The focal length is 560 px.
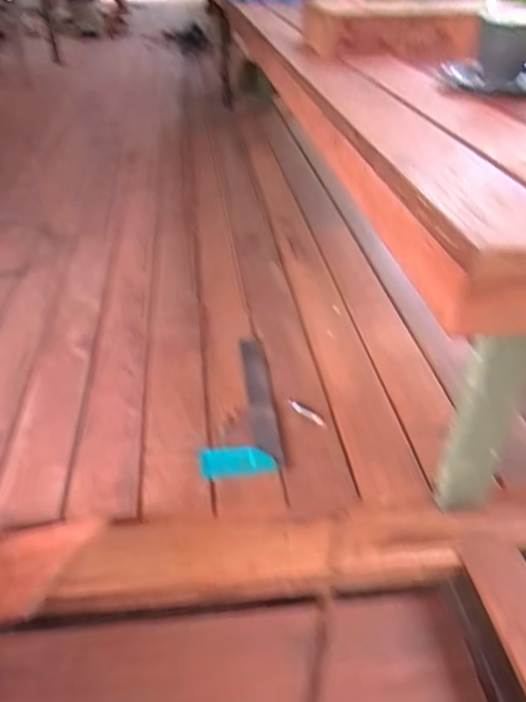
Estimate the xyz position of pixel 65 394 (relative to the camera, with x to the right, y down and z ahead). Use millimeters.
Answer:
(-303, 67, 843)

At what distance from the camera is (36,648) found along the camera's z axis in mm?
654

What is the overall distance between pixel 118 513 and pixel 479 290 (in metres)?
0.518

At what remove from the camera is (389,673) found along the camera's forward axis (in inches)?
26.05

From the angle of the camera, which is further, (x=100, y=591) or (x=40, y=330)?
(x=40, y=330)

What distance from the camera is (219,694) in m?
0.633

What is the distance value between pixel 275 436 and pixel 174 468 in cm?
14.9

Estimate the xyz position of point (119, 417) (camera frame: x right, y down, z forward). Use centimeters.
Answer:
(-20.9, 9.7, 80.6)

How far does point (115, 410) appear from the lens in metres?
0.816

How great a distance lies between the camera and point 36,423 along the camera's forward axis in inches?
31.32

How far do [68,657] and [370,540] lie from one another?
1.243 ft

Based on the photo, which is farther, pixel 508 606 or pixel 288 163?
pixel 288 163

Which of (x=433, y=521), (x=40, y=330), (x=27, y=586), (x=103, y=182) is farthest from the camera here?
(x=103, y=182)

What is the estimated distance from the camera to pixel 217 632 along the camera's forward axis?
681 mm

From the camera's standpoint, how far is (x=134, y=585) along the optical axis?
0.644 metres

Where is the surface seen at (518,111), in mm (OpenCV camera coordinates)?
(286, -269, 627)

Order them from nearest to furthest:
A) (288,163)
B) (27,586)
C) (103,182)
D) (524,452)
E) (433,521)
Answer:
(27,586)
(433,521)
(524,452)
(103,182)
(288,163)

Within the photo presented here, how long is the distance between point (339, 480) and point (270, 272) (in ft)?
1.644

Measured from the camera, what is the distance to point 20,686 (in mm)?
622

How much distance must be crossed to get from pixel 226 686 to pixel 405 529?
274 mm

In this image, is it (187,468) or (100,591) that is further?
(187,468)

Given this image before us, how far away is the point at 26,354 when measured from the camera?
930mm

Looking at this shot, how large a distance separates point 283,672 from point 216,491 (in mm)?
213
